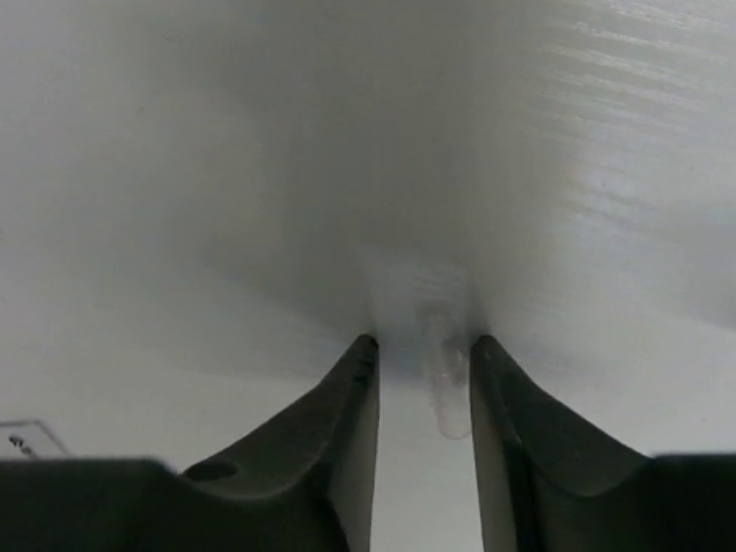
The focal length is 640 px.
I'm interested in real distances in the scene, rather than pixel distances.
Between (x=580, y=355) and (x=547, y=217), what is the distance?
41 millimetres

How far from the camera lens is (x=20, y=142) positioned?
0.127 m

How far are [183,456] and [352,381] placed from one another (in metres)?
0.097

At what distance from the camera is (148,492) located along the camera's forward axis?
0.124 ft

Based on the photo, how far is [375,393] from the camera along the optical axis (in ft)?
0.434

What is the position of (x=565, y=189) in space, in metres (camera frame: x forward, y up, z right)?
(0.120, 0.017, 0.038)

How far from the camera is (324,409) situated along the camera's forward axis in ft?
0.327

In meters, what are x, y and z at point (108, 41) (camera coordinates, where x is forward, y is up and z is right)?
(0.111, 0.040, -0.044)

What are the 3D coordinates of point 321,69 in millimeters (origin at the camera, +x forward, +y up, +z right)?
(110, 36, -8)

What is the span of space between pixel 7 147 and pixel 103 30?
0.034m

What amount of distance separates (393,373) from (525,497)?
9.4 cm

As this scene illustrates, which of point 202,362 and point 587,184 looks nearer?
point 587,184

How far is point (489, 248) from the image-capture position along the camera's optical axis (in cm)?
13.0

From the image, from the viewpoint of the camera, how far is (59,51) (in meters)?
0.114

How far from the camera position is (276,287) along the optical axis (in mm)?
144

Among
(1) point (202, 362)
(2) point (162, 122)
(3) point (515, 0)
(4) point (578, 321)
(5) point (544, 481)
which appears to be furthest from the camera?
(1) point (202, 362)

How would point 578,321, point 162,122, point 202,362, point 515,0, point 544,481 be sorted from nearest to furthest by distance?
1. point 544,481
2. point 515,0
3. point 162,122
4. point 578,321
5. point 202,362

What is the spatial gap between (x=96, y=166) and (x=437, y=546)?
156mm

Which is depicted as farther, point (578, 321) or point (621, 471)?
point (578, 321)

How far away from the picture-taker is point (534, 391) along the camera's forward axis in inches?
4.13

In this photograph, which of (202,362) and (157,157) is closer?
(157,157)

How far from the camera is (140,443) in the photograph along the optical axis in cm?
18.7
